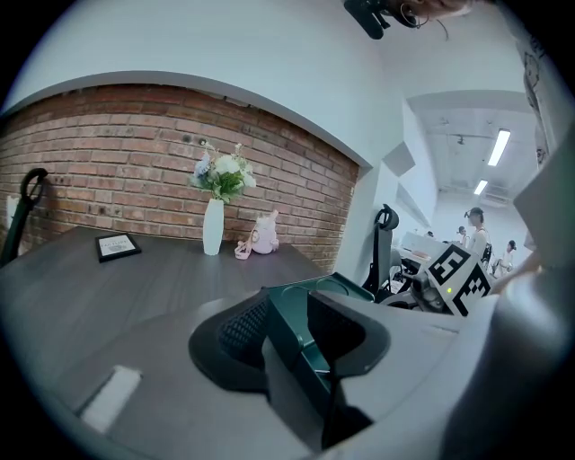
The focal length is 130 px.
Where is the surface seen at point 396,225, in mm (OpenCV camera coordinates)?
(835, -12, 900)

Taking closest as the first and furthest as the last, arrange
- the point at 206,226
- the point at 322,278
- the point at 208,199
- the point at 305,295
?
the point at 305,295 → the point at 322,278 → the point at 206,226 → the point at 208,199

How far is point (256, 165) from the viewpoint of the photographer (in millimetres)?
616

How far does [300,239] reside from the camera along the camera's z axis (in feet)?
2.844

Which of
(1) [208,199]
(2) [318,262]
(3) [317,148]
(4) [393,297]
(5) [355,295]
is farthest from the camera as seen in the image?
(2) [318,262]

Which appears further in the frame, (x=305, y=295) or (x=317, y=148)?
(x=317, y=148)

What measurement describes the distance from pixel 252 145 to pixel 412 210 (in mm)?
2897

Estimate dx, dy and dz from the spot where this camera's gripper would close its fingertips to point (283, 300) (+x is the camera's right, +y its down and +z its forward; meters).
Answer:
(-0.020, 0.088, 0.133)

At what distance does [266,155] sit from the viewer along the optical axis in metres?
0.626

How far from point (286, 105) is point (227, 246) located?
679mm

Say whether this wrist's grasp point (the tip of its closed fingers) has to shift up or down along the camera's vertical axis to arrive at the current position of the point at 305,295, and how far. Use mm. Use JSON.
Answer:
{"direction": "down", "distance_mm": 93}

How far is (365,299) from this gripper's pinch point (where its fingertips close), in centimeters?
28.0

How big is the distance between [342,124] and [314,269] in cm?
80.0

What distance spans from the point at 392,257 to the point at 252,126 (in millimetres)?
1688

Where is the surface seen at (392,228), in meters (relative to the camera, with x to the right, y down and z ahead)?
(0.787, 0.009, 0.898)

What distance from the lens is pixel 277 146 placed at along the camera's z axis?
0.638m

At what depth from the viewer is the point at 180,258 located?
1.250 feet

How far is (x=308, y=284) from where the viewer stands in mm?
316

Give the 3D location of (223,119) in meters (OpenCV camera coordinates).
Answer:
(-0.299, -0.485, 0.477)

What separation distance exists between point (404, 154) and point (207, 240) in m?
1.351

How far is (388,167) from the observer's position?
2.927 ft

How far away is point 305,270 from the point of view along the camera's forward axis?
0.528 metres

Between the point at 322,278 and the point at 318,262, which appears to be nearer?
the point at 322,278

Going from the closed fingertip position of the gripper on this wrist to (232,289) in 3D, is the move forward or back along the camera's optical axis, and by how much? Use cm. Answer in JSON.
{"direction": "forward", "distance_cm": 21.4}

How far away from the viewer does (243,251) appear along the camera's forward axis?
55.3 centimetres

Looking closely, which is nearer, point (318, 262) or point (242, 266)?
point (242, 266)

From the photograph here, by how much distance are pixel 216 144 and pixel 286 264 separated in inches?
23.98
